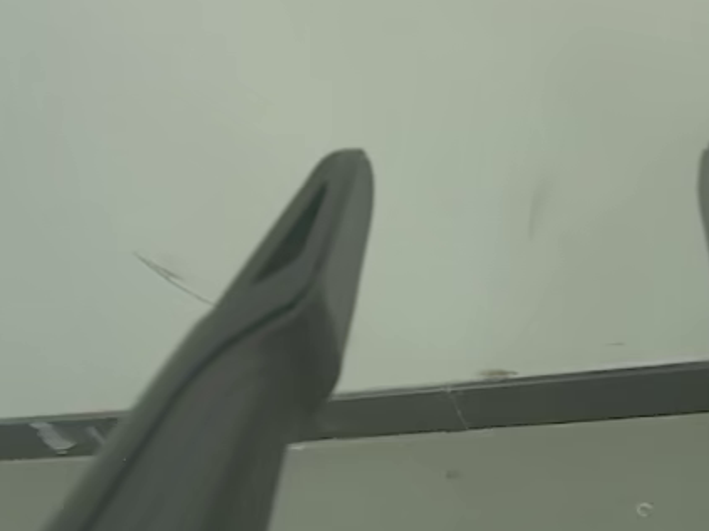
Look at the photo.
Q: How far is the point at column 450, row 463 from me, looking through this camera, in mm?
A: The point at column 450, row 463 sits about 589 millimeters away.
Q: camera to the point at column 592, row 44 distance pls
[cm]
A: Around 36.2 centimeters.
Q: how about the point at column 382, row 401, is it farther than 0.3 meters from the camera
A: Yes.
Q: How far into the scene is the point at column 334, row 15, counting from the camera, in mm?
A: Somewhere near 391 millimeters.
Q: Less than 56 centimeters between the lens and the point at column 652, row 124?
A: Yes.
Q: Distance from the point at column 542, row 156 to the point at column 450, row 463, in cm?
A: ~25.7 centimeters
